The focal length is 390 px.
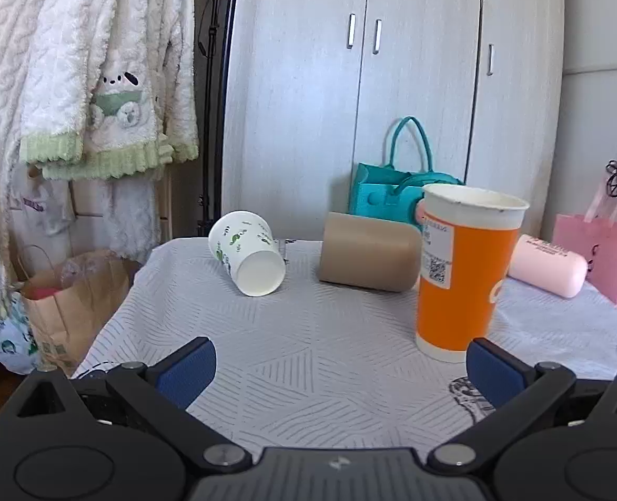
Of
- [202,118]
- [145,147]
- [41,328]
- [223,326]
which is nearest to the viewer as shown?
[223,326]

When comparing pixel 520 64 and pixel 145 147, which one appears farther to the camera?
pixel 520 64

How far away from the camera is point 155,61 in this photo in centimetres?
72.2

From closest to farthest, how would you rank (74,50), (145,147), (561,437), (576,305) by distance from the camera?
(561,437)
(576,305)
(74,50)
(145,147)

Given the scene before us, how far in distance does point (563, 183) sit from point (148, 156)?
3.940 feet

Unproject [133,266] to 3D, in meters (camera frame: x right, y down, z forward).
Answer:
(-0.505, 0.047, 1.056)

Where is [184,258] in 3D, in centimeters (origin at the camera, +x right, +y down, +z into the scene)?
(-14.6, 1.0, 44.8)

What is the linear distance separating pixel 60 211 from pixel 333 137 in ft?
2.842

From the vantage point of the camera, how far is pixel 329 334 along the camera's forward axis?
12.98 inches

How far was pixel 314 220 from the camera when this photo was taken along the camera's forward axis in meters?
1.066

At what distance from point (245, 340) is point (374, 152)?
2.698 ft

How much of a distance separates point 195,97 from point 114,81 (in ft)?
1.622

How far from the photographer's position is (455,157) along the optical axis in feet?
3.459

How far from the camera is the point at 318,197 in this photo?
3.436 ft

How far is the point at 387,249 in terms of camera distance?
0.391 meters

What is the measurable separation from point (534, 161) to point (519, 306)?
0.913 m

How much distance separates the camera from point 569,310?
1.294 feet

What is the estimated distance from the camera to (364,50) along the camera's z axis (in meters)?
0.929

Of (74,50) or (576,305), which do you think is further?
(74,50)

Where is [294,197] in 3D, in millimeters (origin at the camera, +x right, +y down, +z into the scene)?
(-37, -141, 1040)

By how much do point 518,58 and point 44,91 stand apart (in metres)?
1.212

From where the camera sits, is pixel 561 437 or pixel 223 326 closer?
pixel 561 437

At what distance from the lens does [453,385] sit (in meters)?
0.266
